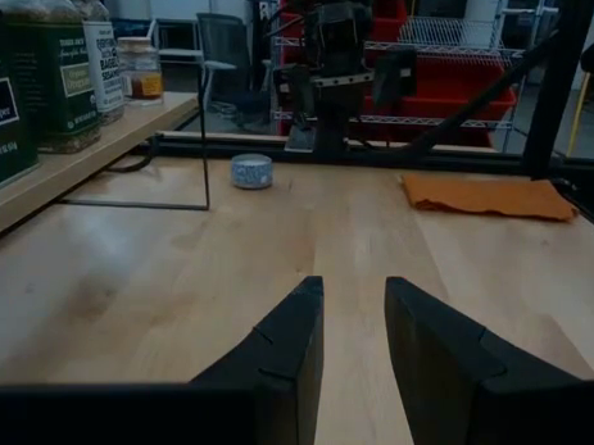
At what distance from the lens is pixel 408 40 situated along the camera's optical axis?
87.27 inches

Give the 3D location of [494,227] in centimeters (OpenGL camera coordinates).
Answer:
(26.5, -0.7, -54.2)

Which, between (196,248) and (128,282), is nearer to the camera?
(128,282)

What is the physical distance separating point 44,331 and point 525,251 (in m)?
0.500

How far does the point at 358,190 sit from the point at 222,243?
25.6 cm

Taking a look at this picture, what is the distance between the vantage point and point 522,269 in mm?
446

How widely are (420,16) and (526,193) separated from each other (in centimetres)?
214.7

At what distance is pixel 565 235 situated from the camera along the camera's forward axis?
529 mm

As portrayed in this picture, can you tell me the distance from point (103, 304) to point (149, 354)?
8.4 centimetres

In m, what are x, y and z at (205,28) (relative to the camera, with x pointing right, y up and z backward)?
(-0.742, 1.588, -3.433)

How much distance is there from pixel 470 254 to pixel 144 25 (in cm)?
475.1

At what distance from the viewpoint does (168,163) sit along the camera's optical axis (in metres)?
0.735

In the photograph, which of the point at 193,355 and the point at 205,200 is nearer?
the point at 193,355

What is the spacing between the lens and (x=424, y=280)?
0.425m

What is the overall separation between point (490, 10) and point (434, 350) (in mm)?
2868

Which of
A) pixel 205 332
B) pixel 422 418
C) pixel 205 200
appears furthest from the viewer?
pixel 205 200

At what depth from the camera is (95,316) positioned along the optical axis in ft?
1.181

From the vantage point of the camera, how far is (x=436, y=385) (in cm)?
7.2

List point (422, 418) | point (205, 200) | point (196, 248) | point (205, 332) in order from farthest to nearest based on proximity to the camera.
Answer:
point (205, 200)
point (196, 248)
point (205, 332)
point (422, 418)

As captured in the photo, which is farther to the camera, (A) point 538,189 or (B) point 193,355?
(A) point 538,189

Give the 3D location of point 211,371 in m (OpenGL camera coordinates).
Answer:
(-0.013, -0.022, -0.062)

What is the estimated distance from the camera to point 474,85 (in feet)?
7.189

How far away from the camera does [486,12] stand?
2.389 m
